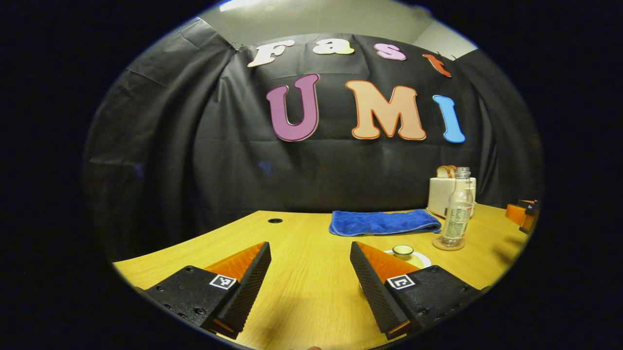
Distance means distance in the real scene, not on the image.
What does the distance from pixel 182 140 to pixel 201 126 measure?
0.10 m

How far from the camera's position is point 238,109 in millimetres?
594

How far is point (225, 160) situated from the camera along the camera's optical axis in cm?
56.7

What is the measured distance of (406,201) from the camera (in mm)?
545

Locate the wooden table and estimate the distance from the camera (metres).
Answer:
[302,282], 0.177 metres

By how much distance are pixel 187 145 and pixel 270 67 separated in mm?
610

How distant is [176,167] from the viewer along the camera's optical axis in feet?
1.28

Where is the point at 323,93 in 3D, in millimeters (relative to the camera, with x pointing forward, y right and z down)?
(575, 54, -406)

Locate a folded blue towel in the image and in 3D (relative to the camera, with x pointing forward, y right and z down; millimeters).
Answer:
(382,222), at (390, 200, 144)

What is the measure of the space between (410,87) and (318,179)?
2.146ft

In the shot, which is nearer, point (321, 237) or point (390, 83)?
point (321, 237)

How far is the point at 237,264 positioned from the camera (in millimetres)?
93

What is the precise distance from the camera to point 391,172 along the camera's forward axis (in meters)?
0.55

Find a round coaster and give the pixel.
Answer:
(442,247)

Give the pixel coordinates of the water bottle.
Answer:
[457, 211]

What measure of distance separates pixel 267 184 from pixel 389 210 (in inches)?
20.80

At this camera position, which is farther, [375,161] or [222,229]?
[375,161]

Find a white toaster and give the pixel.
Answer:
(440, 194)

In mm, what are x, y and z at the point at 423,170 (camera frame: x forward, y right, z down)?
(515, 457, -30)

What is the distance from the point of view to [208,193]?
20.09 inches

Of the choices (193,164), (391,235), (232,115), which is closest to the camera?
(391,235)

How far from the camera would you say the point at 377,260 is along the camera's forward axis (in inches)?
4.00
